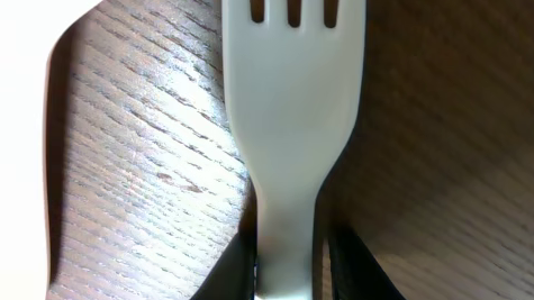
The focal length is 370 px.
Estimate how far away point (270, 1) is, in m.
0.06
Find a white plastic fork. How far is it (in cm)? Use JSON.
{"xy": [292, 65], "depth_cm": 6.8}
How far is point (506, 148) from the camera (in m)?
0.08
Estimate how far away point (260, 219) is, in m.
0.09
